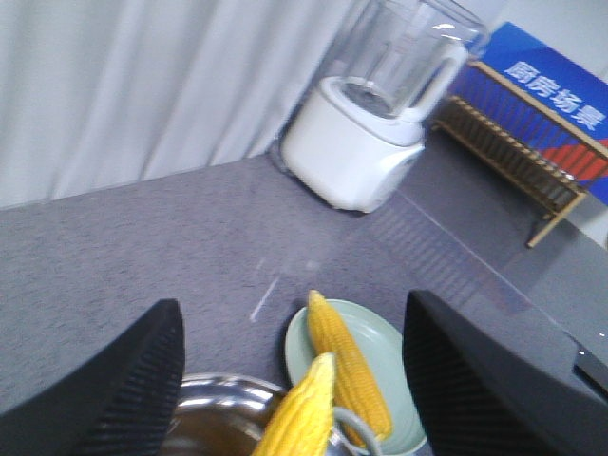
Prompt: What's the move from fingertips to the cob at pixel (298, 429), per gripper axis?
Response: Right: 0.5 cm, down: 17.6 cm, forward: 12.9 cm.

